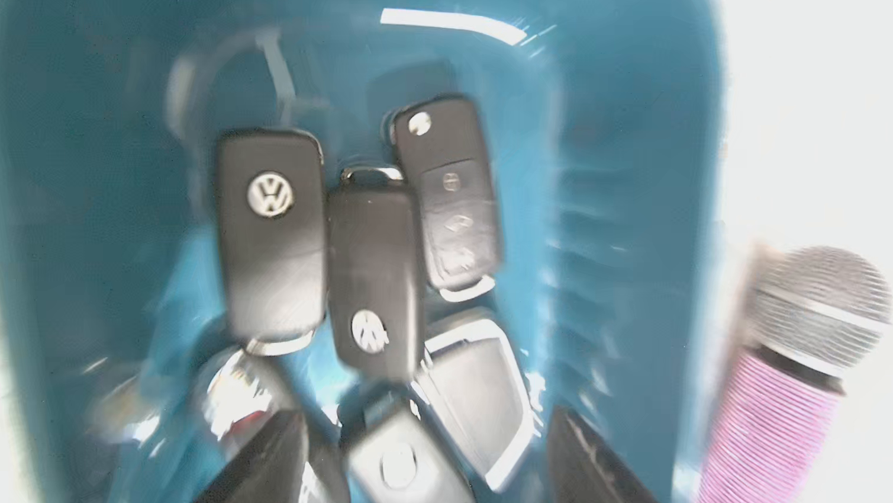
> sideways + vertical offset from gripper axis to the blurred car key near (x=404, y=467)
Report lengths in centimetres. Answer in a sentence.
I'd say 0.9 centimeters to the left and 5.9 centimeters down.
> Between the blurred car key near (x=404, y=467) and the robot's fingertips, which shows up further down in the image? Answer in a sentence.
The blurred car key near (x=404, y=467) is further down in the image.
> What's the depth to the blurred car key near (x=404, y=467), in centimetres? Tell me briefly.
Approximately 14.4 centimeters.
